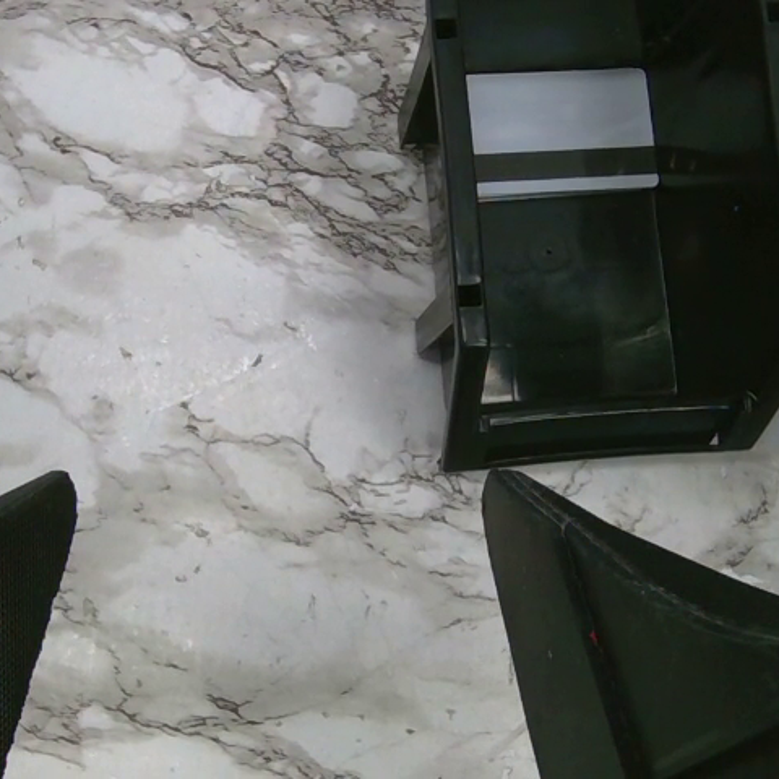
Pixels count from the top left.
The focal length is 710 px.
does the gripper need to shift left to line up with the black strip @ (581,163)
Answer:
No
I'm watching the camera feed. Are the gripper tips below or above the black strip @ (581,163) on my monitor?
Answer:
Below
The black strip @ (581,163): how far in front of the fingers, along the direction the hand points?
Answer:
18.6 cm
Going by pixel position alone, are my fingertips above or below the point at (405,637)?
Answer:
Above
